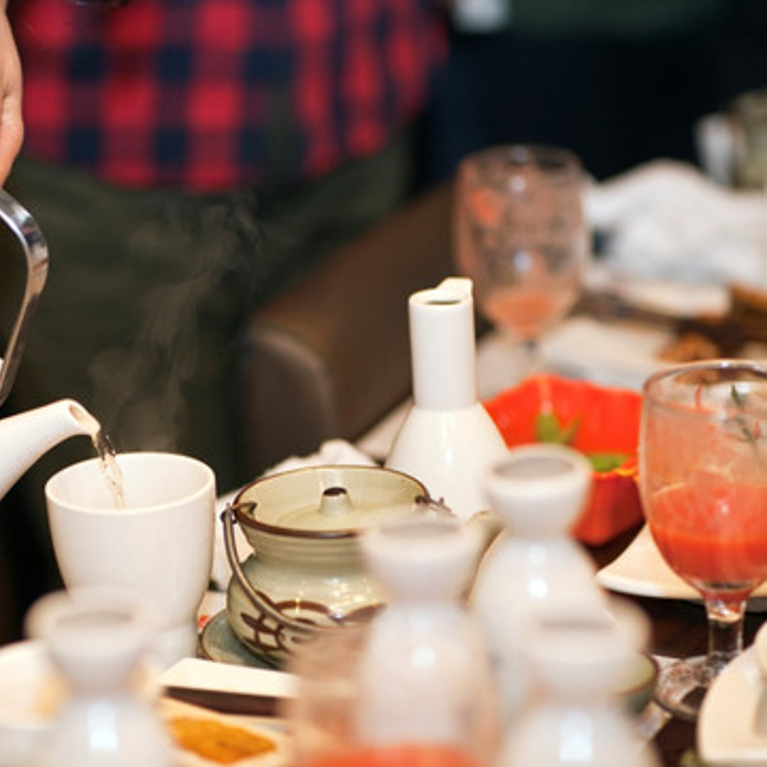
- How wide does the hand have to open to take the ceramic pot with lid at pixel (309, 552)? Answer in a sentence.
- The ceramic pot with lid at pixel (309, 552) has a width of 10 centimeters.
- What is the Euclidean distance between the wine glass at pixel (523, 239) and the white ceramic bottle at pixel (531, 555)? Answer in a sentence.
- The Euclidean distance from the wine glass at pixel (523, 239) to the white ceramic bottle at pixel (531, 555) measures 65 centimeters.
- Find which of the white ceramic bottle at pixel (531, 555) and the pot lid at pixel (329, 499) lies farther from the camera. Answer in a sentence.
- Looking at the white ceramic bottle at pixel (531, 555) and the pot lid at pixel (329, 499), the one further back is the pot lid.
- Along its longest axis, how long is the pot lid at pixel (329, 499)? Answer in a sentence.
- The span of the pot lid at pixel (329, 499) along its longest direction is 9 centimeters.
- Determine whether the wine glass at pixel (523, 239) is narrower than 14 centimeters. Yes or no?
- Yes
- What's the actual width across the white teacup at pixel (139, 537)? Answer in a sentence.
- Measured across, the white teacup at pixel (139, 537) comes to 8 centimeters.
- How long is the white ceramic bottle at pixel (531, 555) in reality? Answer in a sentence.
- Judging from the image, the white ceramic bottle at pixel (531, 555) is about 11 centimeters long.
